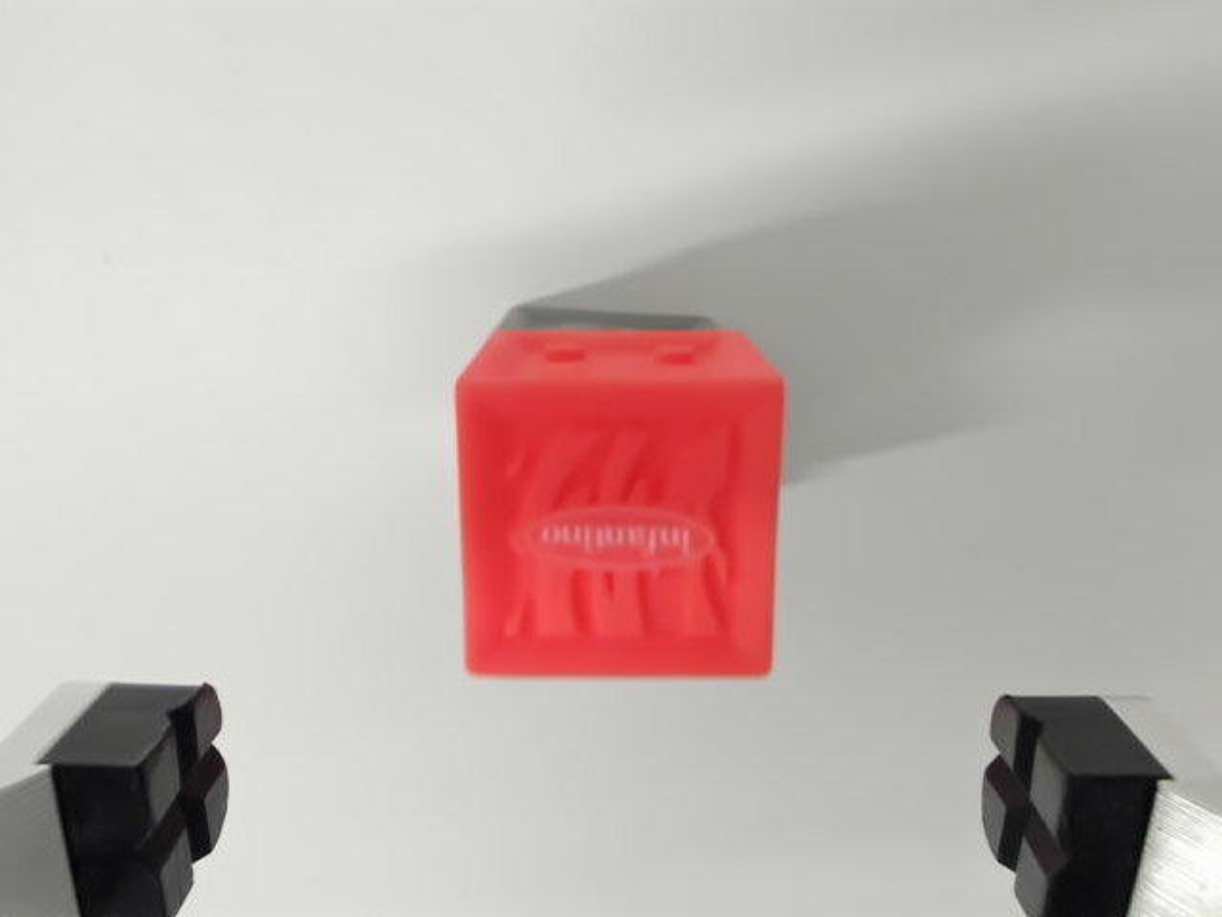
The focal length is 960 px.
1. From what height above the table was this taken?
It's 263 mm up.
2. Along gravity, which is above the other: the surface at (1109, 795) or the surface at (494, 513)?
It's the surface at (1109, 795).
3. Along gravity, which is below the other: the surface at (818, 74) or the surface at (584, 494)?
It's the surface at (818, 74).
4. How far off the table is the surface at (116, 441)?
Its height is 0 mm.
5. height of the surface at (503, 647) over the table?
It's 108 mm up.
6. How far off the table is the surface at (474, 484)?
Its height is 107 mm.
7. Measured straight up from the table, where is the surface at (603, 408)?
It's 106 mm up.
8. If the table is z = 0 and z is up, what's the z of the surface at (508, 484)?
It's 107 mm up.
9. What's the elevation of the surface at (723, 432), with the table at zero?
It's 106 mm up.
